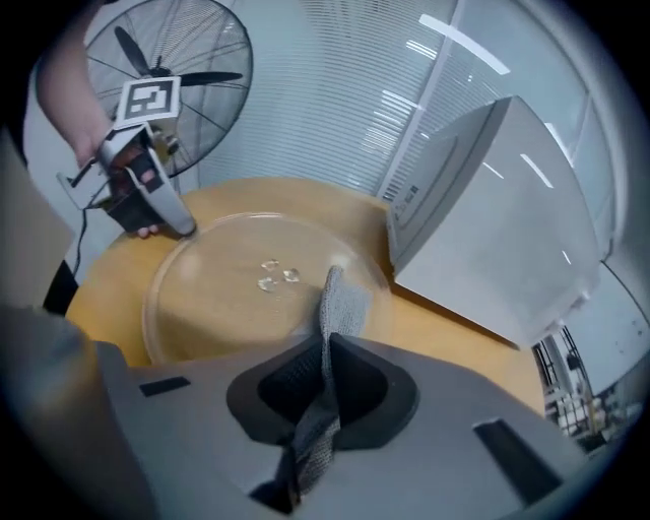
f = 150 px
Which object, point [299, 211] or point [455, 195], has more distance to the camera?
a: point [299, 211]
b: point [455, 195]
a: point [299, 211]

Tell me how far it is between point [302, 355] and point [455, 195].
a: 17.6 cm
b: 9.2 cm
a: 17.6 cm

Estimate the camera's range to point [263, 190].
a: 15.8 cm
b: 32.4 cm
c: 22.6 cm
b: 32.4 cm

